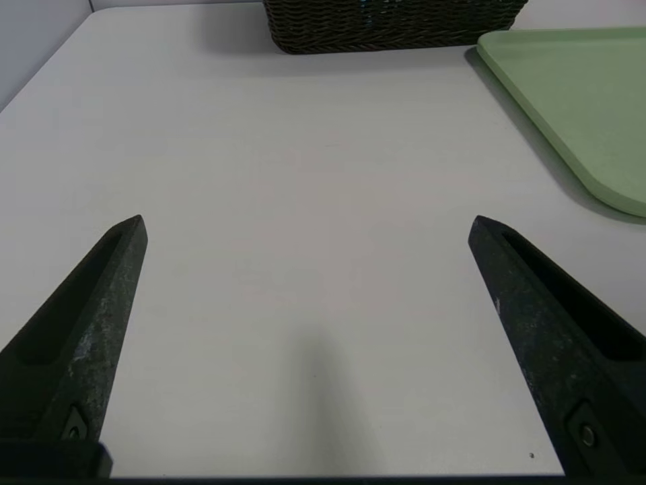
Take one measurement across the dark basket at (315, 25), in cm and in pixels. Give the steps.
Actual span: about 22.6 cm
Opposite edges: (269, 26), (508, 26)
Apparent span = 508 - 269 = 239 px
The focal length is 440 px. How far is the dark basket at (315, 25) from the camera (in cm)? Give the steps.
Distance = focal length * actual span / apparent span = 440 * 22.6 / 239 = 41.6 cm
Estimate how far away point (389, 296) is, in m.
0.220
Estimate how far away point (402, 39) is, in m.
0.418
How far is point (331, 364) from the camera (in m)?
0.195
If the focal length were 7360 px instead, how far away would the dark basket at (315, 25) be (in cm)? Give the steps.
Distance = focal length * actual span / apparent span = 7360 * 22.6 / 239 = 696.0 cm
